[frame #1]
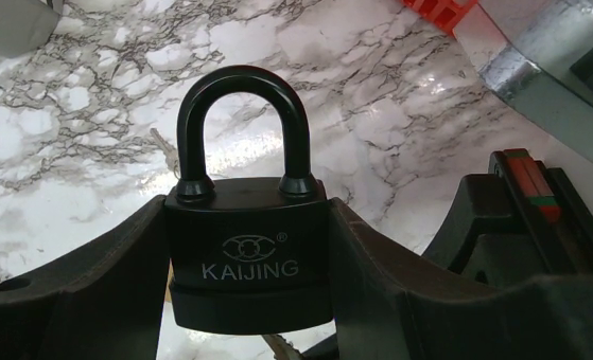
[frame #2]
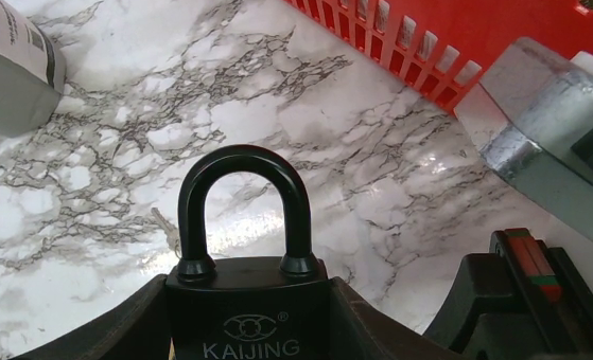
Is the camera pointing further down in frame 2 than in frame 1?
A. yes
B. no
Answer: B
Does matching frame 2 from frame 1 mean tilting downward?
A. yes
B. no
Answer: B
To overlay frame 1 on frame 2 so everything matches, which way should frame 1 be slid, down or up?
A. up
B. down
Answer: B
